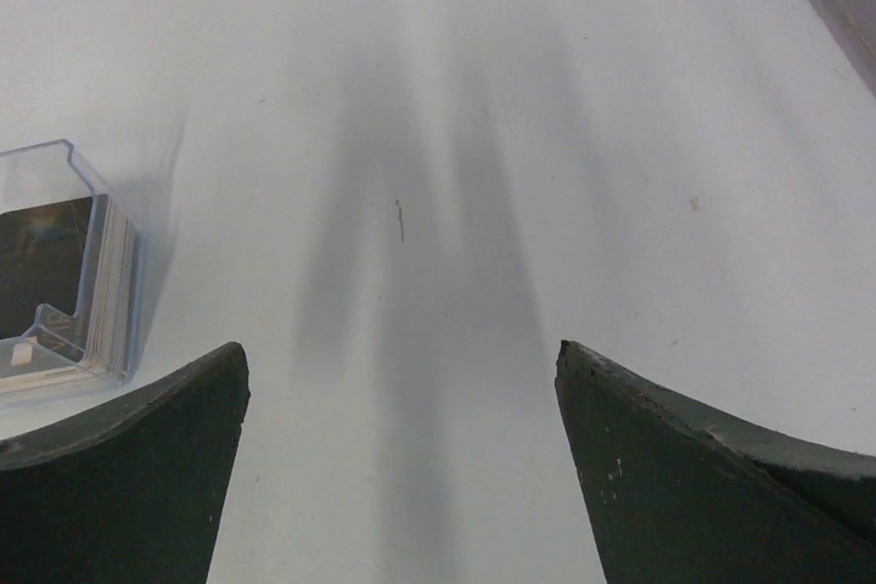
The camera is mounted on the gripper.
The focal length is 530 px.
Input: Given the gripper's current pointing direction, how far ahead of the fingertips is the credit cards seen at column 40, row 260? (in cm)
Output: Around 8.0 cm to go.
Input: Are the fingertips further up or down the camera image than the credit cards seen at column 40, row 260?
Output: In the camera image, the fingertips appear further down.
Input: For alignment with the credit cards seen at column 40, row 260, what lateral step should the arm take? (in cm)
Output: 16.4 cm to the left, roughly.
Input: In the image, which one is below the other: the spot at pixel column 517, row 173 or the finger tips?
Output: The finger tips appear below the spot at pixel column 517, row 173 in the image.
